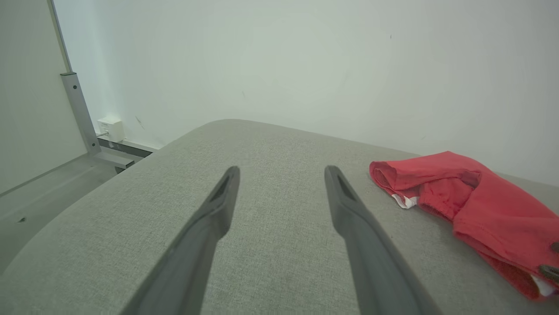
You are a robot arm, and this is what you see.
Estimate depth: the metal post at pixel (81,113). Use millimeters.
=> 715 millimeters
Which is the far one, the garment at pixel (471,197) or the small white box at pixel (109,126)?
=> The small white box
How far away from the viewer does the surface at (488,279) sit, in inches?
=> 8.4 inches
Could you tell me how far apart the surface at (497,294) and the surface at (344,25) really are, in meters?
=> 0.603 meters
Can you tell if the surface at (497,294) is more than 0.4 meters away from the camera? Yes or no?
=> No
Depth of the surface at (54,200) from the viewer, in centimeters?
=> 67.1 centimeters
